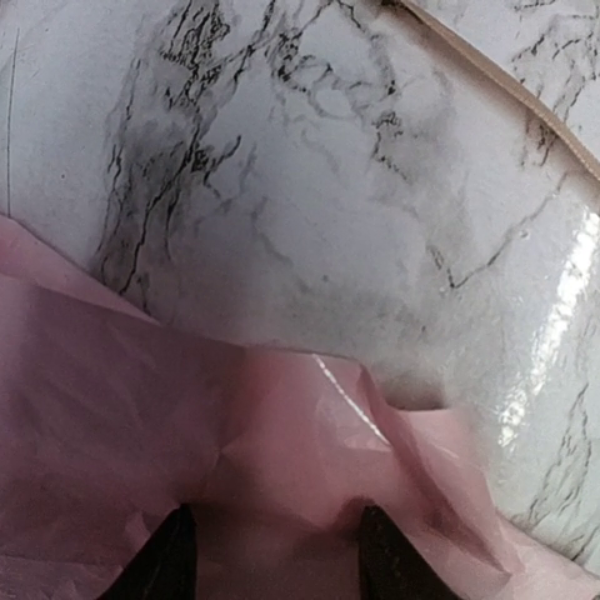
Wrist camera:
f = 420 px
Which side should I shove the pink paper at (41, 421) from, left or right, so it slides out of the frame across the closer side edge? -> right
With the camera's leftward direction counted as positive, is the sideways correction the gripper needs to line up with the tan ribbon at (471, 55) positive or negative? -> negative
